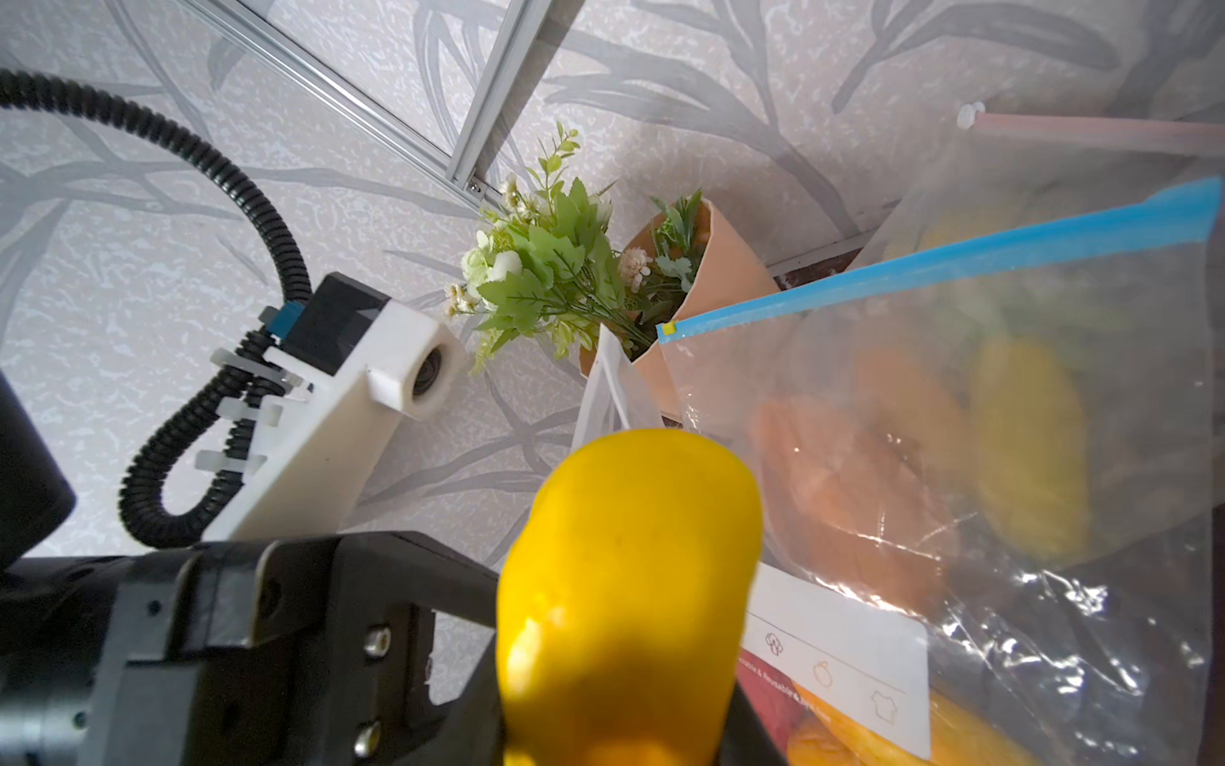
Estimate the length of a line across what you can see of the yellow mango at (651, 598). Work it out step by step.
True size ≈ 4.1 cm
Opposite edges: (498, 594), (746, 601)
Size in the image = √((746 − 498)² + (601 − 594)²) = 248 px
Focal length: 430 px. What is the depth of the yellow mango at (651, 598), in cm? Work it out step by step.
Distance = focal length × true size / size in the image = 430 × 4.1 / 248 = 7.1 cm
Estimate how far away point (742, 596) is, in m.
0.071
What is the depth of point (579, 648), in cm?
6.4
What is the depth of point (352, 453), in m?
0.144
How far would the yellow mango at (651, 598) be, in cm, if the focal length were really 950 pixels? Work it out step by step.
Distance = focal length × true size / size in the image = 950 × 4.1 / 248 = 15.7 cm
